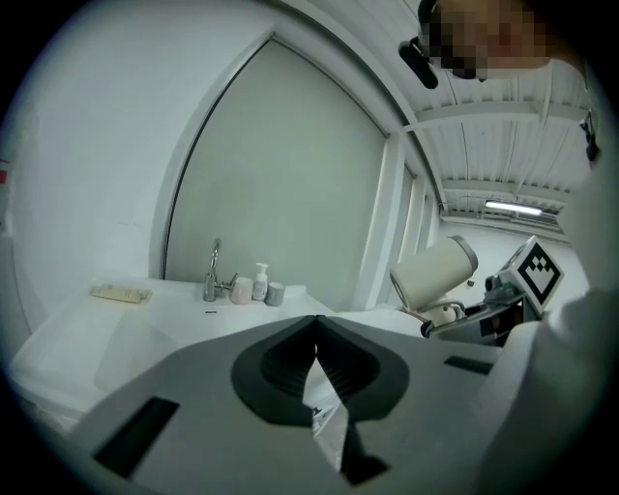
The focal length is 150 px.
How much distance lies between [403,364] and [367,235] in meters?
1.514

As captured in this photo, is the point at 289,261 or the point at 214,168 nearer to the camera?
the point at 214,168

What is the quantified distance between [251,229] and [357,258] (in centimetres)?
103.3

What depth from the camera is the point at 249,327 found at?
53.2 cm

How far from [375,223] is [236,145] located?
1.373 meters

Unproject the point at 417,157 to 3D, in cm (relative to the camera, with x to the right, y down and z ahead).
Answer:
(154.2, -131.0, 167.2)

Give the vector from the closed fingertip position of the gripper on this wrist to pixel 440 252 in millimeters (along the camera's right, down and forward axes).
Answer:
(161, -44, 46)

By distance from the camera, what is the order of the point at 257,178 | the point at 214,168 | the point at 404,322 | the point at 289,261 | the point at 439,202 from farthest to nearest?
the point at 439,202
the point at 404,322
the point at 289,261
the point at 257,178
the point at 214,168

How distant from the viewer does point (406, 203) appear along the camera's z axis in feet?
6.658

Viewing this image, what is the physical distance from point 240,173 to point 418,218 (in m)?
2.463

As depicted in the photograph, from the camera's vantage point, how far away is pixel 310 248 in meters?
1.027

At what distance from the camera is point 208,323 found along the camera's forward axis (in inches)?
17.15

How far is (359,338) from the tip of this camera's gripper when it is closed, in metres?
0.046

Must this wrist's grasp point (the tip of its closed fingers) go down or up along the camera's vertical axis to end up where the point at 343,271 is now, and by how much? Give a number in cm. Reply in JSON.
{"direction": "down", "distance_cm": 17.7}

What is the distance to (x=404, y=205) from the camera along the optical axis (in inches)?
78.08

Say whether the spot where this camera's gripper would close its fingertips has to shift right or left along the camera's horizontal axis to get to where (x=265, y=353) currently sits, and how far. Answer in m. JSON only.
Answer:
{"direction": "left", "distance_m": 0.028}

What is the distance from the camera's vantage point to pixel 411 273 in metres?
0.165

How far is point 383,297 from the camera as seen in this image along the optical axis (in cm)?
194.7

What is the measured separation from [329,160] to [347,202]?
14.96 inches

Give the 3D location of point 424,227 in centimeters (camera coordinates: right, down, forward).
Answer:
(228.0, -37.6, 254.2)

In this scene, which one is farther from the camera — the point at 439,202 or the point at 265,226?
the point at 439,202

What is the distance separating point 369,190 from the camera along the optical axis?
1377 millimetres

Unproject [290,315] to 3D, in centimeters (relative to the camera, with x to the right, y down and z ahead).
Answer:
(-9.3, 30.0, 58.9)

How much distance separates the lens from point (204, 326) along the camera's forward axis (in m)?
0.424

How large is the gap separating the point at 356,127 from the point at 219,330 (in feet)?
5.829

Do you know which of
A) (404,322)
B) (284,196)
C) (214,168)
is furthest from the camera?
(404,322)

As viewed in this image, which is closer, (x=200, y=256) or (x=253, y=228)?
(x=200, y=256)
